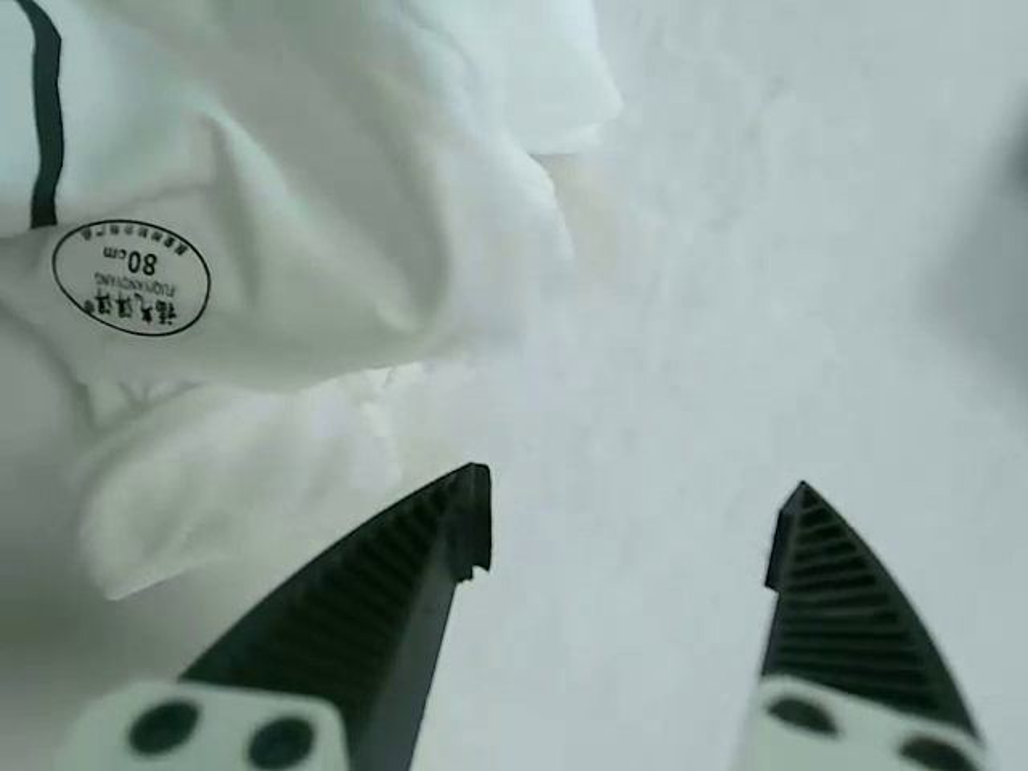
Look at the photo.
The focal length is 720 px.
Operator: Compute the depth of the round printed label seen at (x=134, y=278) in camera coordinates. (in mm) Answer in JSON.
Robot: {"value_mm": 170}
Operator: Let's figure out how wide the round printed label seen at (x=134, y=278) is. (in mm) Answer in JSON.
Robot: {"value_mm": 35}
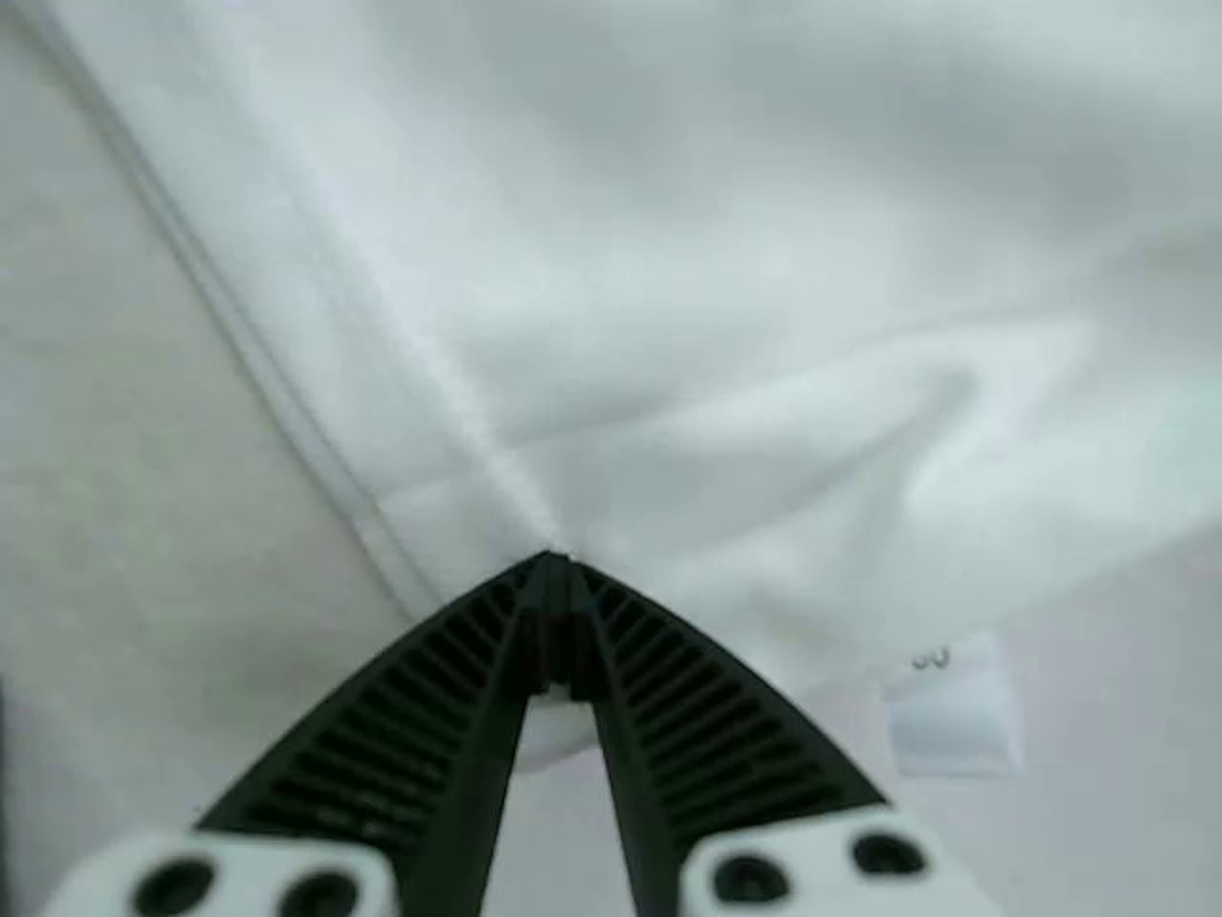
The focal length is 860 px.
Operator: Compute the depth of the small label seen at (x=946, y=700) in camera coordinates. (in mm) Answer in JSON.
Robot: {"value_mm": 126}
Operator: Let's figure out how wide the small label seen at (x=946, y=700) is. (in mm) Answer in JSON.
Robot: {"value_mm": 19}
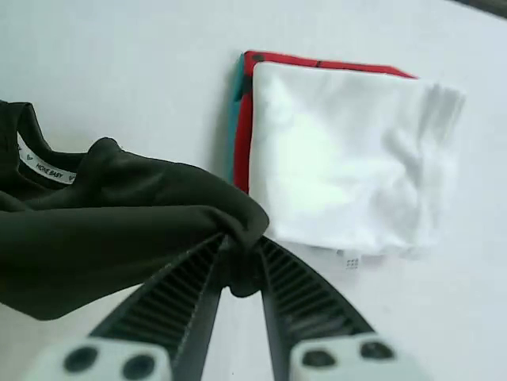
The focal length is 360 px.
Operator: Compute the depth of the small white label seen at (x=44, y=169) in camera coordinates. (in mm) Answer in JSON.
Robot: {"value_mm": 233}
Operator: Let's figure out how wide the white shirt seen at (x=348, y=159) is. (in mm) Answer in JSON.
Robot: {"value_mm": 152}
